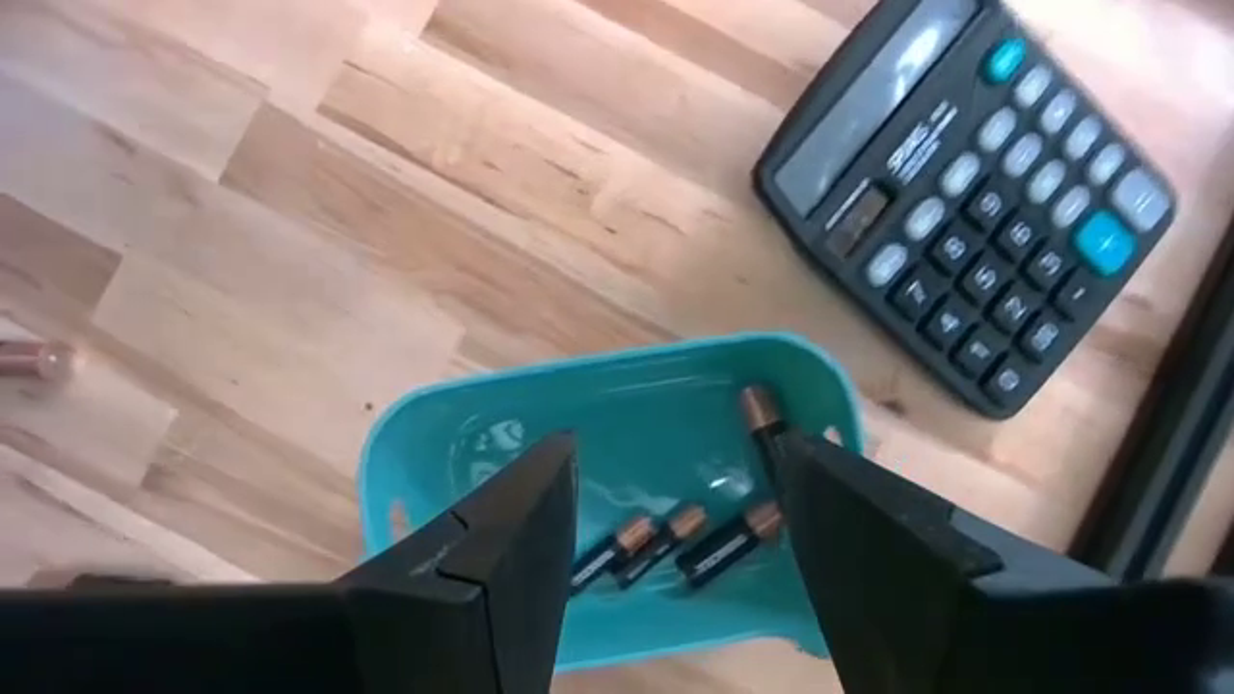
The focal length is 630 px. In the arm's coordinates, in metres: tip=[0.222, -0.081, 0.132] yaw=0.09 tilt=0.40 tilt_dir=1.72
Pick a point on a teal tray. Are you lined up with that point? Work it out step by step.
Teal tray: pixel (644, 401)
Where the gripper would land: (668, 410)
Error right in the picture ≈ -0.009 m
Error up in the picture ≈ 0.003 m
Picture right, in the arm's axes = (cos(yaw), sin(yaw)) = (cos(0.09), sin(0.09)) = (0.996, 0.090)
Picture up, in the arm's axes = (-sin(yaw), cos(yaw)) = (-0.090, 0.996)
Move = error right * picture right + error up * picture up = -0.009 * (0.996, 0.090) + 0.003 * (-0.090, 0.996) = (-0.009, 0.002) m
Target = tip + move = (0.222, -0.081) + (-0.009, 0.002) = (0.213, -0.079) m
Length of the move = sqrt((-0.009)^2 + 0.002^2) = 0.009 m
Lined up (within 0.02 m)? 0.009 < 0.02, so yes
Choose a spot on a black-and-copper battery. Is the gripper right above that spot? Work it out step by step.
Black-and-copper battery: pixel (752, 529)
Where the gripper would land: (668, 410)
Error right in the picture ≈ 0.033 m
Error up in the picture ≈ -0.047 m
Picture right, in the arm's axes = (cos(yaw), sin(yaw)) = (cos(0.09), sin(0.09)) = (0.996, 0.090)
Picture up, in the arm's axes = (-sin(yaw), cos(yaw)) = (-0.090, 0.996)
Move = error right * picture right + error up * picture up = 0.033 * (0.996, 0.090) + (-0.047) * (-0.090, 0.996) = (0.037, -0.044) m
Target = tip + move = (0.222, -0.081) + (0.037, -0.044) = (0.259, -0.125) m
Length of the move = sqrt(0.037^2 + (-0.044)^2) = 0.057 m
Lined up (within 0.02 m)? 0.057 >= 0.02, so no
